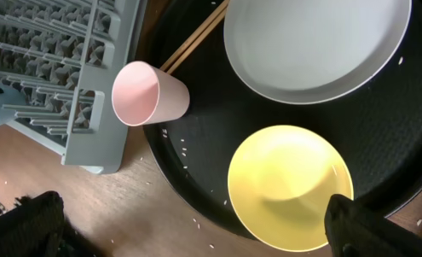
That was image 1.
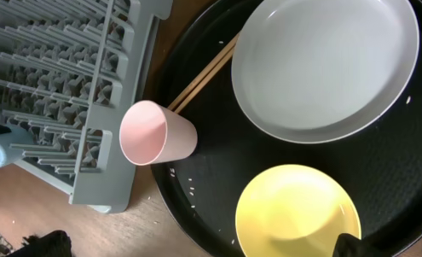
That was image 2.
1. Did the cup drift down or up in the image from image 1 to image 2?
down
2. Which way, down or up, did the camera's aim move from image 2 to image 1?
down
